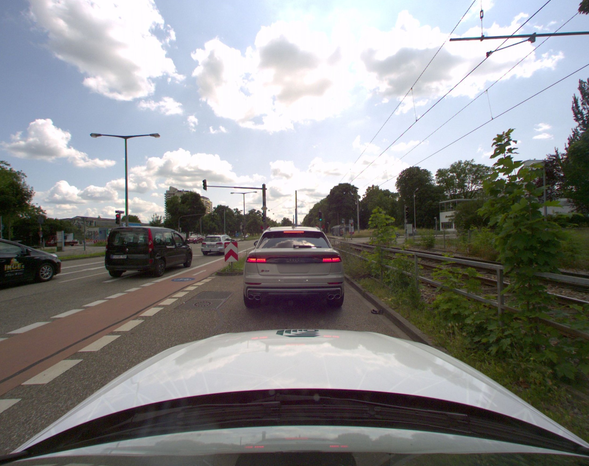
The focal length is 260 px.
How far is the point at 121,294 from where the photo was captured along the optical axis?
6492mm

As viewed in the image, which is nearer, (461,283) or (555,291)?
(461,283)

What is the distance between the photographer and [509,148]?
9.65 ft

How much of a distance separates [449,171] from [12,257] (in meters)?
81.3

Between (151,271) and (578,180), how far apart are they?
26.3m

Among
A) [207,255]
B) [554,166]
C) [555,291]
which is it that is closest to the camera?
[555,291]

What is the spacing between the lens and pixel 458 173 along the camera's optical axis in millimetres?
68853

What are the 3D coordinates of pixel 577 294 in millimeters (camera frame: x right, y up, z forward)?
(6205, -1320, 5731)

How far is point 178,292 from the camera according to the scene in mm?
6552

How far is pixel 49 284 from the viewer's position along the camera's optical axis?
26.5 feet

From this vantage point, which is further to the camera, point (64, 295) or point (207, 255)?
point (207, 255)

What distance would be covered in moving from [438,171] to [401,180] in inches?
397

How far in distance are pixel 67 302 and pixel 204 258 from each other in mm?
10006

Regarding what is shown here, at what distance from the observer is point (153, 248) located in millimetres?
9041

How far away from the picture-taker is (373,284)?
6.65 metres

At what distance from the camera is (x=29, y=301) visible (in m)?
5.95

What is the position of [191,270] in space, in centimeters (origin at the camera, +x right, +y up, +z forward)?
(-434, -154, 1090)

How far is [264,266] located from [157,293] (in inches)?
142

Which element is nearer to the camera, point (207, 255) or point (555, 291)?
point (555, 291)

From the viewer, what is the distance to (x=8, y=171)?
53.4m

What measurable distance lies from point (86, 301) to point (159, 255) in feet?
10.1

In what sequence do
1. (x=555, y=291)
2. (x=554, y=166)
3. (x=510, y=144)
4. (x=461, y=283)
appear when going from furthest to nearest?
1. (x=554, y=166)
2. (x=555, y=291)
3. (x=461, y=283)
4. (x=510, y=144)

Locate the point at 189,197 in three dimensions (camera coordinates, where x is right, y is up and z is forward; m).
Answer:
(-25.35, 8.51, 62.23)
